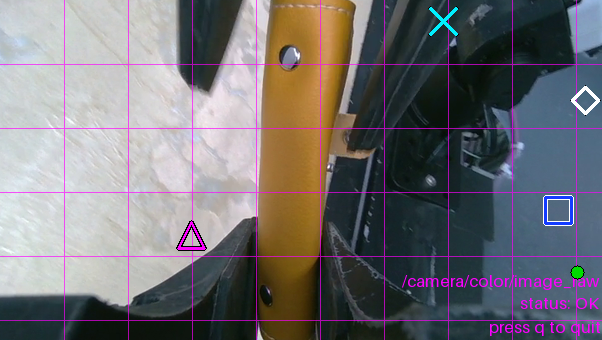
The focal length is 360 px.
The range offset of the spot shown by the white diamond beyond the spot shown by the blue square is 10.4 centimetres.
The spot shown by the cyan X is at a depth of 7.7 centimetres.
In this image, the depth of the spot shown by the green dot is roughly 34.0 centimetres.
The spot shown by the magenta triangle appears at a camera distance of 24.3 centimetres.
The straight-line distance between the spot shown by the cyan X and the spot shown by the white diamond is 52.8 centimetres.
